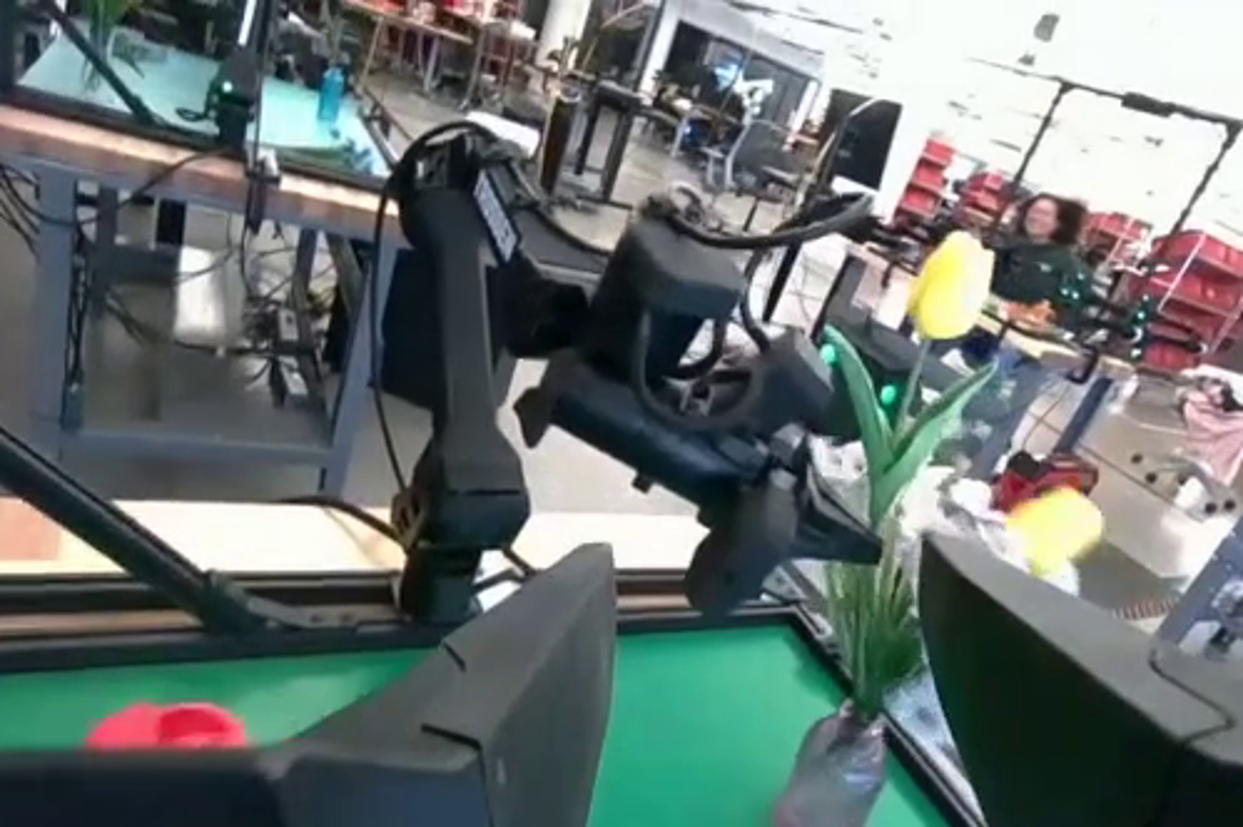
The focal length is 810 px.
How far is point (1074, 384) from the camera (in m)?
3.732
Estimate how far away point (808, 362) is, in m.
0.425
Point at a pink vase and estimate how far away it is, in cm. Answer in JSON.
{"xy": [833, 795], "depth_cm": 54.4}
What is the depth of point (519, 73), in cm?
518.3
